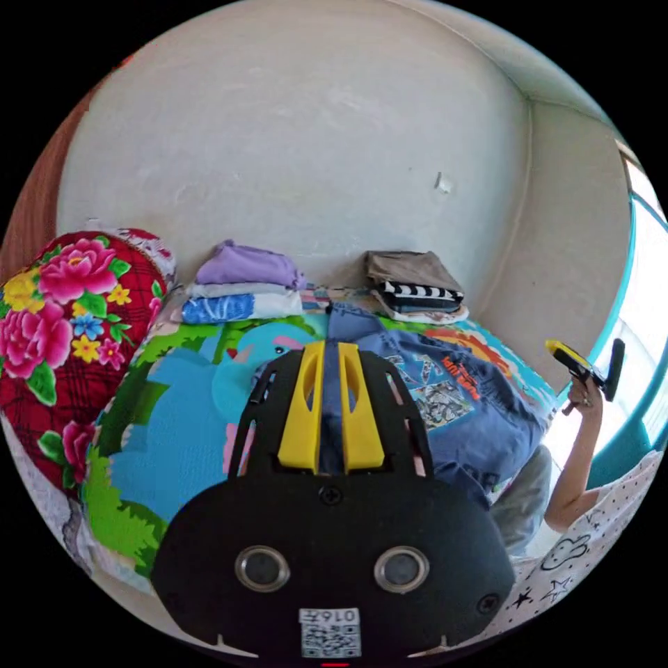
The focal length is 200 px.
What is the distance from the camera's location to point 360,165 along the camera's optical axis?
0.70 metres

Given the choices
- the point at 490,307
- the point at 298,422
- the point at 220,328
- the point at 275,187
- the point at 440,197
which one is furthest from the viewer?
the point at 490,307

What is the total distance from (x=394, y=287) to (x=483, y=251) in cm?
121.1

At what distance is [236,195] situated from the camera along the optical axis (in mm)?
627

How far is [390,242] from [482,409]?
3.088ft

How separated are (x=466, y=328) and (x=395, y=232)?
65.0 cm

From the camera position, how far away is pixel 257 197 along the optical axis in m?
0.67

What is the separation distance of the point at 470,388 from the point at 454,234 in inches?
44.29

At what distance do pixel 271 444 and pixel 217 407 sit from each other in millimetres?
357

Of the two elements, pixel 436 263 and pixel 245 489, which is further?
pixel 436 263

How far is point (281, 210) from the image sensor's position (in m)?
0.74

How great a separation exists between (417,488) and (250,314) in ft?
2.05

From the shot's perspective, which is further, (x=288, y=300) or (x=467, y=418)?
(x=288, y=300)

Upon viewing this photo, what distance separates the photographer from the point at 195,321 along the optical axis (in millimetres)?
506

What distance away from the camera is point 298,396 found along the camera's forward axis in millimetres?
83

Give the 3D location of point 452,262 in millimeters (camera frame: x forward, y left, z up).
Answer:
(1235, -849, 562)

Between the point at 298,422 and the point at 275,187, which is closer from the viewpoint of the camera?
the point at 298,422

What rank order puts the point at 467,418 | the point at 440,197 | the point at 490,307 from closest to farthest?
1. the point at 467,418
2. the point at 440,197
3. the point at 490,307

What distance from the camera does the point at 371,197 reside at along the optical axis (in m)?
0.82

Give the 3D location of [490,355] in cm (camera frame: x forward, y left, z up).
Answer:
(69.6, -66.8, -7.0)

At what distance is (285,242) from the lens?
0.84 m

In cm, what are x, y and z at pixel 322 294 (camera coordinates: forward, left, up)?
(95.8, 7.4, 22.1)

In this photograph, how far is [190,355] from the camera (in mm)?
422
